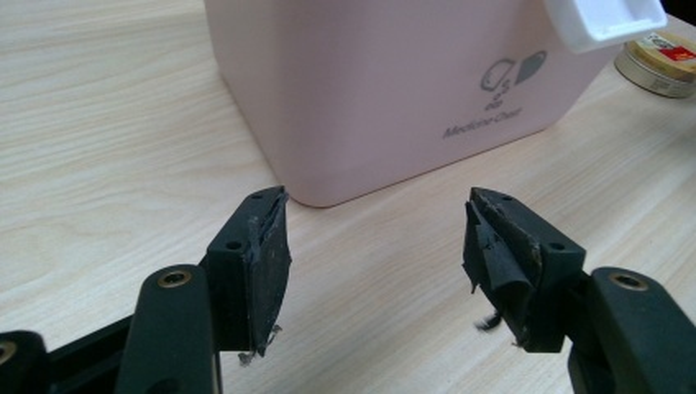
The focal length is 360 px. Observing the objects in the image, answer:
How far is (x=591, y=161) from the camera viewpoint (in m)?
0.234

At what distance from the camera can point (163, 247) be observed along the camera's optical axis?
157 mm

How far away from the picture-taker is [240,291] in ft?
0.235

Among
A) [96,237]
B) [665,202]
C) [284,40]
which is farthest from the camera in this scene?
[665,202]

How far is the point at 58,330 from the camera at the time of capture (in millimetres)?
132

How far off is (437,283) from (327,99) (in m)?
0.096

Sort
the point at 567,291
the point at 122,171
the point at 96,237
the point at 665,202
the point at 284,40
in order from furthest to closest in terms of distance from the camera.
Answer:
the point at 665,202 → the point at 122,171 → the point at 96,237 → the point at 284,40 → the point at 567,291

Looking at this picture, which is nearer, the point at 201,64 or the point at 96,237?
the point at 96,237

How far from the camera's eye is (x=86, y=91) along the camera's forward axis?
211mm

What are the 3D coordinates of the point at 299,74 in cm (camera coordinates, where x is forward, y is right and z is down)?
(12.4, -1.7, -4.3)

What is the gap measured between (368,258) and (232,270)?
10.3cm

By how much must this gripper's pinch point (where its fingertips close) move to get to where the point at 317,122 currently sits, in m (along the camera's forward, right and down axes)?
(0.024, -0.021, -0.036)

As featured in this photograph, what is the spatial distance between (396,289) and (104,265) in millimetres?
125

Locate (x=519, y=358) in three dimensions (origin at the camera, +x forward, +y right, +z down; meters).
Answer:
(0.147, 0.071, 0.067)

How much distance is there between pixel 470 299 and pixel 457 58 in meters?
0.104

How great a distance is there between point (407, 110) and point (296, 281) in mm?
88

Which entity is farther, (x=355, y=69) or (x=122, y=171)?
(x=122, y=171)

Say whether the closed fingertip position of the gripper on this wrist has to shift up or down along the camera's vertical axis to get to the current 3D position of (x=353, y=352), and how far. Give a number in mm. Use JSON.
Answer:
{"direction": "down", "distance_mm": 54}

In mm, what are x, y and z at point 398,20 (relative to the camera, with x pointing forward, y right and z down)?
(114, 16, -57)

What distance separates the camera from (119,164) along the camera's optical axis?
0.595 ft

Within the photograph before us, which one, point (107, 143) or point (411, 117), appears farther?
point (107, 143)

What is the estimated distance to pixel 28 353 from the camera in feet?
0.176

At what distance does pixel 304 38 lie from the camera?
0.369 feet

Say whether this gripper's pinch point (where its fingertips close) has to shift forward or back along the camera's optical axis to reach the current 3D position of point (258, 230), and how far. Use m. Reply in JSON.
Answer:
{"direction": "back", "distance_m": 0.033}

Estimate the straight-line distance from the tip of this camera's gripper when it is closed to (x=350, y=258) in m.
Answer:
0.057

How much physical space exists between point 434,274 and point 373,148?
0.065 metres

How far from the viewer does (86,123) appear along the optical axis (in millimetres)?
196
